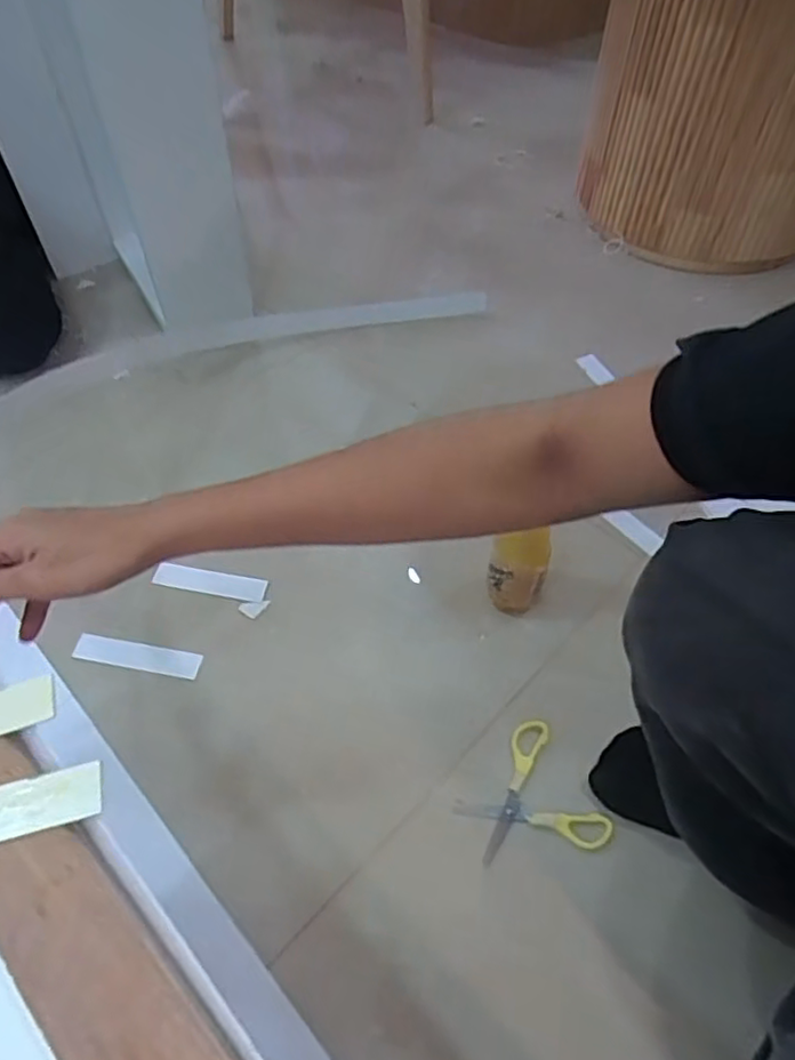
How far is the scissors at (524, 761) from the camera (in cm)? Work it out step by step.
Edges: (515, 727), (599, 850)
Physical size across the line of sight ≈ 12.6 cm
Size in the image = sqrt((599 - 515)^2 + (850 - 727)^2) = 149 px
Focal length ≈ 700 px
Depth = focal length * physical size / size in the image = 700 * 12.6 / 149 = 59.2 cm
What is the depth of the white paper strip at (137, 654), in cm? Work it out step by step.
Edges: (75, 645), (200, 668)
Physical size across the line of sight ≈ 12.4 cm
Size in the image = sqrt((200 - 75)^2 + (668 - 645)^2) = 127 px
Depth = focal length * physical size / size in the image = 700 * 12.4 / 127 = 68.3 cm
